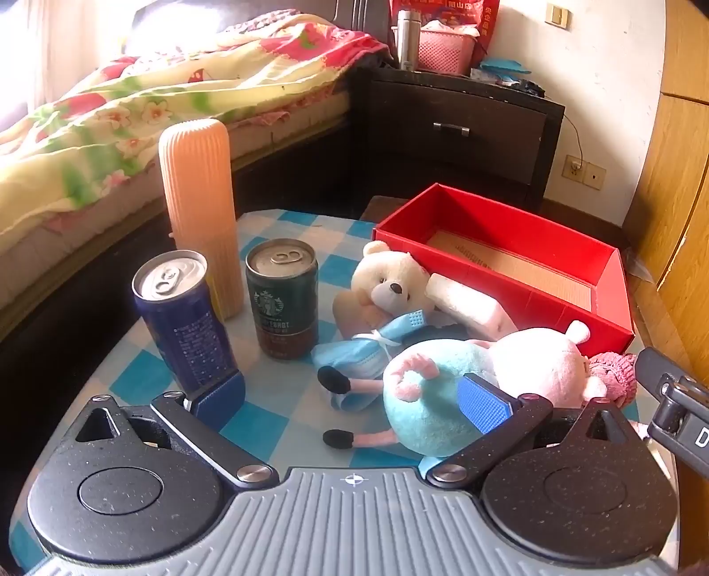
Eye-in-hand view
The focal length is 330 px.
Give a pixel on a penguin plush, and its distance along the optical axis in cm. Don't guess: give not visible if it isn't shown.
not visible
